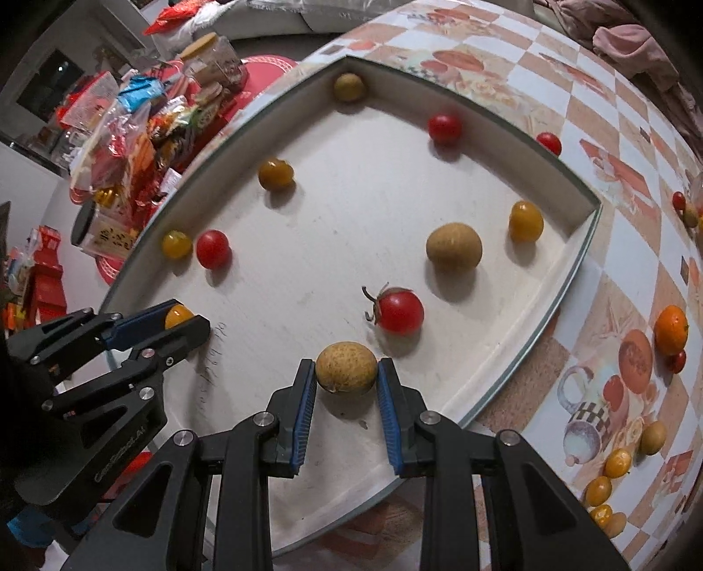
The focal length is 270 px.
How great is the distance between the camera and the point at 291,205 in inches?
6.28

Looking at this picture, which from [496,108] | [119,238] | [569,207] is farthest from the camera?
[119,238]

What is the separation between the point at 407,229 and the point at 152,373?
15.0 centimetres

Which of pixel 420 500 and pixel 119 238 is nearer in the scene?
pixel 420 500

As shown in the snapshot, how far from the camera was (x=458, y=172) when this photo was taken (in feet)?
0.473

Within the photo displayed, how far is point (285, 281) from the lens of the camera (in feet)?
0.490

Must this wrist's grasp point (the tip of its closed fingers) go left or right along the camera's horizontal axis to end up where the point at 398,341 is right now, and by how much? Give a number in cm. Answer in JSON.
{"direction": "right", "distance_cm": 2.5}

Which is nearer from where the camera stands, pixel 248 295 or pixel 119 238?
pixel 248 295

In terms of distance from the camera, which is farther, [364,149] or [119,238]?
[119,238]

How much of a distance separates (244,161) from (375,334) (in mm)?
152

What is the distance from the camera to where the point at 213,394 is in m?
0.146

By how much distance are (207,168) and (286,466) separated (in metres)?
0.179

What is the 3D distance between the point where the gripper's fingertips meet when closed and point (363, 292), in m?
0.043

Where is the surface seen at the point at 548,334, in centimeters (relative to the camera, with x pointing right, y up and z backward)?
(11.4, -1.9, -12.0)

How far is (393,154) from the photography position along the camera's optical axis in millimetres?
155

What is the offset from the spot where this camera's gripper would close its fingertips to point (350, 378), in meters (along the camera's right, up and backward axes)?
(0.001, 0.004, 0.022)

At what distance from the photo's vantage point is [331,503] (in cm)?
12.1

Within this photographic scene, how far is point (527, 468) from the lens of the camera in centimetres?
5.0

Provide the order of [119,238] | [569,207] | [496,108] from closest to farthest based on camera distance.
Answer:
[569,207]
[496,108]
[119,238]

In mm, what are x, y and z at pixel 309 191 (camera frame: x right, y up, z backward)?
(-23, 68, -159)

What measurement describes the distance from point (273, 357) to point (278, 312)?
25 mm

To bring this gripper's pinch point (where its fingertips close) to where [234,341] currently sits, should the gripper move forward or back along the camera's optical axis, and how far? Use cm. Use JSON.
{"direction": "forward", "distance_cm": 1.9}

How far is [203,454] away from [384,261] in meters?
0.121

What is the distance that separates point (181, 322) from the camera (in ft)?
0.455

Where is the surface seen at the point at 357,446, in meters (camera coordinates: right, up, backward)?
(0.007, -0.076, -0.126)

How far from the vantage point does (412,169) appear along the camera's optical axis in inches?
5.90
